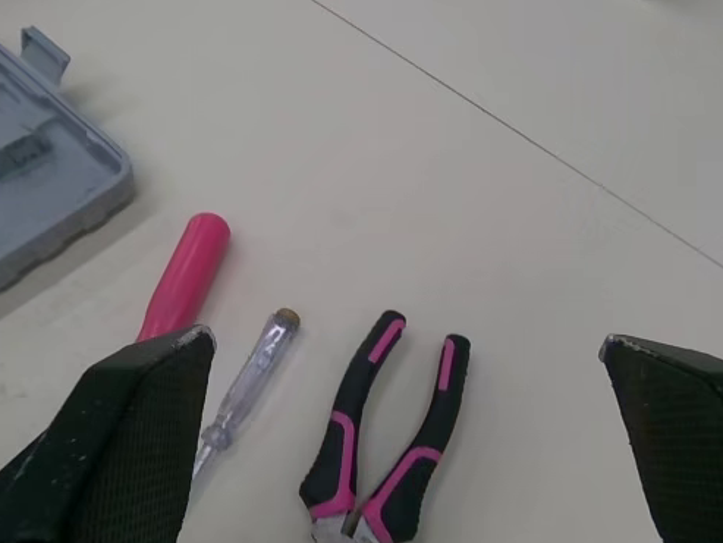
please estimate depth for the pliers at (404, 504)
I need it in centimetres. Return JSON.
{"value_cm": 22.0}

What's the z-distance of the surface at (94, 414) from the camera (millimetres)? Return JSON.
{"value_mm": 66}

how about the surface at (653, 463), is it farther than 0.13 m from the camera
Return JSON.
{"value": false}

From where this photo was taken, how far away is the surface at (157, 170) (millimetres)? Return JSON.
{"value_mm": 322}

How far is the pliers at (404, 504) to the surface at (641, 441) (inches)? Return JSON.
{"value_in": 5.9}

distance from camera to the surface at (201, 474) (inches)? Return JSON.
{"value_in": 9.4}

